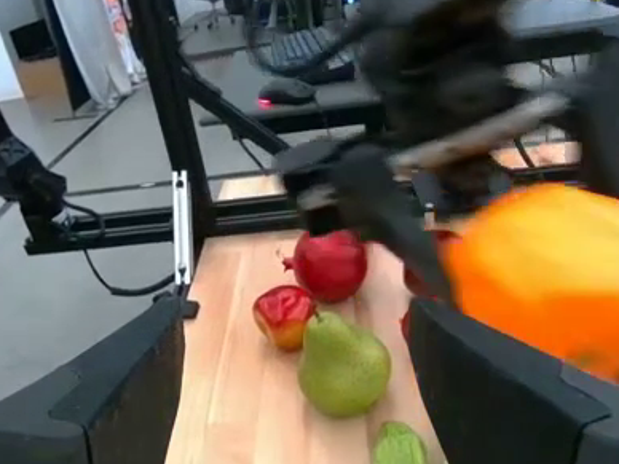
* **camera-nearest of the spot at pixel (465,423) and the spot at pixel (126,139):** The spot at pixel (465,423).
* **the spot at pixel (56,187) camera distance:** 73 cm.
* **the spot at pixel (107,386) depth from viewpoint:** 7 cm.
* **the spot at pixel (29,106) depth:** 486 cm.
